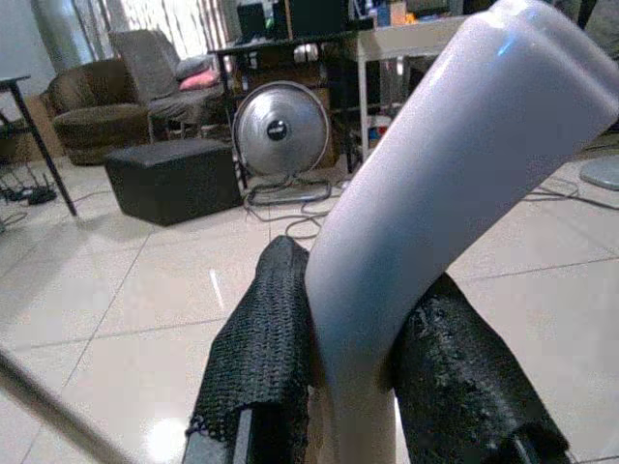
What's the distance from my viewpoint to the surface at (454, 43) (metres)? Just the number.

0.065

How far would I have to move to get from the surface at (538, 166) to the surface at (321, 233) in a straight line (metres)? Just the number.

0.038

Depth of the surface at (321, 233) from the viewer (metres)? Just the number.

0.075

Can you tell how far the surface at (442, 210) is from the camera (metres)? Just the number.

0.062

